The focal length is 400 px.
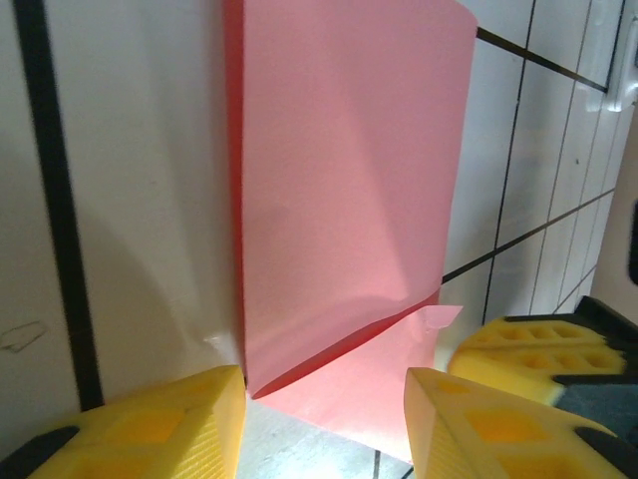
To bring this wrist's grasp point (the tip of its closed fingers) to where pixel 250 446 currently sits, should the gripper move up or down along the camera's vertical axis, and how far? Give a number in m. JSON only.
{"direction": "down", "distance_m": 0.022}

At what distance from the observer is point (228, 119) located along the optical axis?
0.08m

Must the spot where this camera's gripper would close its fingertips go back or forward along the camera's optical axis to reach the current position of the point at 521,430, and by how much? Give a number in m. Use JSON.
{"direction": "back", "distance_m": 0.024}

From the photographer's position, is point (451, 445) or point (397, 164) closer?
point (451, 445)

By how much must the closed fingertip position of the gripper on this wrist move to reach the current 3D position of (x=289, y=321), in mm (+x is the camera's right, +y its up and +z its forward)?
(-9, 12, 15)

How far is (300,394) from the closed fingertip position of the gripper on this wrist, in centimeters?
2.8

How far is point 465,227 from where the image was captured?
180mm

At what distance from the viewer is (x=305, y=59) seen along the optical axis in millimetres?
92

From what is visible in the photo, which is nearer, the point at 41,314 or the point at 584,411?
the point at 41,314

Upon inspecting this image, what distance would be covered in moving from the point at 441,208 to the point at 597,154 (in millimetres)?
305

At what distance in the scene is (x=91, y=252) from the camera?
0.07 metres

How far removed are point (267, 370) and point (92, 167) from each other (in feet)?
0.22

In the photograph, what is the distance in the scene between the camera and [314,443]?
5.13 inches

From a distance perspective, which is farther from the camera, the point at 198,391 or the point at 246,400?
the point at 246,400

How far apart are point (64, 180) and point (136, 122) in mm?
15

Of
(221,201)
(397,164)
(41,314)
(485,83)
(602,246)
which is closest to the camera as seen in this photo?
(41,314)

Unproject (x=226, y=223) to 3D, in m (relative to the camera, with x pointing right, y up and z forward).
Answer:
(-0.020, 0.004, 0.087)

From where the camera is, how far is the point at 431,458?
0.245 feet

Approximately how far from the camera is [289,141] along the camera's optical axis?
94mm

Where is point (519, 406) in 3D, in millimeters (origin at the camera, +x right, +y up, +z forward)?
(37, -30, 71)

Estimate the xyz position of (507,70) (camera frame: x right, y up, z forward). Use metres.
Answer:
(0.086, 0.077, 0.177)

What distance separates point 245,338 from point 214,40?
0.219ft

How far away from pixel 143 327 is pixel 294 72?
2.55 inches

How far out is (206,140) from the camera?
0.08m

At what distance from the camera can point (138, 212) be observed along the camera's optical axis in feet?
0.24

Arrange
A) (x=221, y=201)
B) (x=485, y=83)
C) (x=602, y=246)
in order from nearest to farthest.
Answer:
(x=221, y=201) < (x=485, y=83) < (x=602, y=246)
